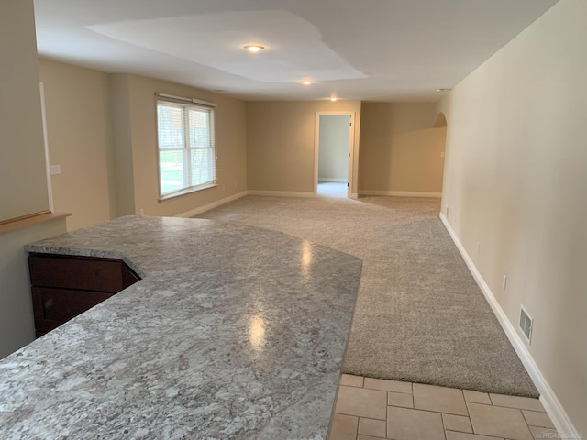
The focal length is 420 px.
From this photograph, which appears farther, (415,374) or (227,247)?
(415,374)

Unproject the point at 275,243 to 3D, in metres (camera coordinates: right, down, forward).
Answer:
(-0.09, 0.12, 2.10)

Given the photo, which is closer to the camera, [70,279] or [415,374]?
[70,279]

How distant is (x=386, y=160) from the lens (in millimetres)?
9531

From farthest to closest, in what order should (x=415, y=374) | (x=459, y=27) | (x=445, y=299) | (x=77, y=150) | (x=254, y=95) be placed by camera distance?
1. (x=254, y=95)
2. (x=77, y=150)
3. (x=445, y=299)
4. (x=459, y=27)
5. (x=415, y=374)

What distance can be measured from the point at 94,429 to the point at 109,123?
5256mm

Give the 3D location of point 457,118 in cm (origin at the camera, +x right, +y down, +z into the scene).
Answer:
(232, -143, 588)

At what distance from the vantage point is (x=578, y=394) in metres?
1.85

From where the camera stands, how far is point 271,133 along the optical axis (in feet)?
31.0

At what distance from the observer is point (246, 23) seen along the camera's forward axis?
9.41 feet

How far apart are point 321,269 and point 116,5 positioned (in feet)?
6.87

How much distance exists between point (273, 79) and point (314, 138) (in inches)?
145

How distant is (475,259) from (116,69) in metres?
4.54

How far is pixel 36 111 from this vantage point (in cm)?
217

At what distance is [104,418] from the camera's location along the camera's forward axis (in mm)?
772

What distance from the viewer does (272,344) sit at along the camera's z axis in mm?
1063

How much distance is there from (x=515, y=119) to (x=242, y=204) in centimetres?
600

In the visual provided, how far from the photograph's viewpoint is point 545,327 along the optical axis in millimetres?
2291

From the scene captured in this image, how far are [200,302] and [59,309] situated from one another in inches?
43.2

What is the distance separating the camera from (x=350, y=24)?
2865mm

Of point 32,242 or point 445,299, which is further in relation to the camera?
point 445,299

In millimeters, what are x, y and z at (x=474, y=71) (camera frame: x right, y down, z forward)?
(2029, -1669, 4656)

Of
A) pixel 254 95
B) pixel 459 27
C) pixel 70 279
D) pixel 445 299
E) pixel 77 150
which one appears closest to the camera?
pixel 70 279
